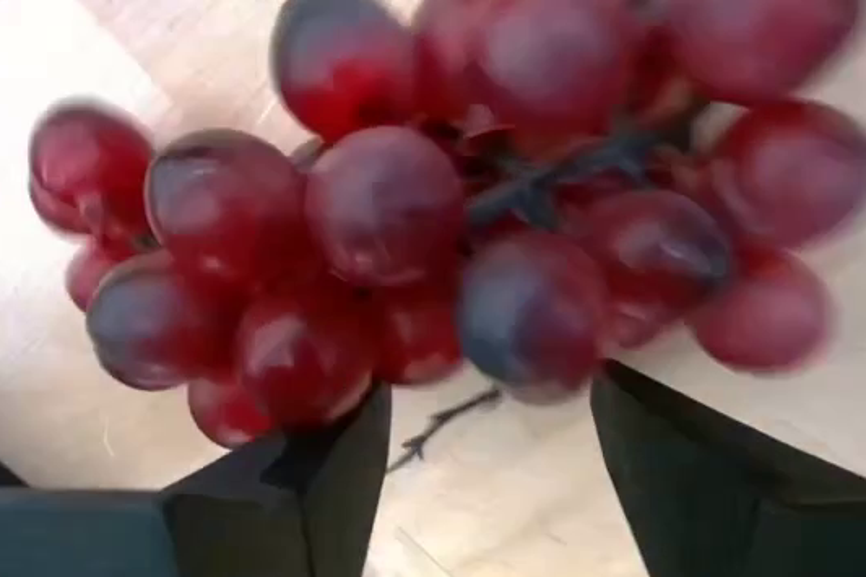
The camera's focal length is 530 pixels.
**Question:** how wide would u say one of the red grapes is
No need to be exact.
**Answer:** 2 cm.

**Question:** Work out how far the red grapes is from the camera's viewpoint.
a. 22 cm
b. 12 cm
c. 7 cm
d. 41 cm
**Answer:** c

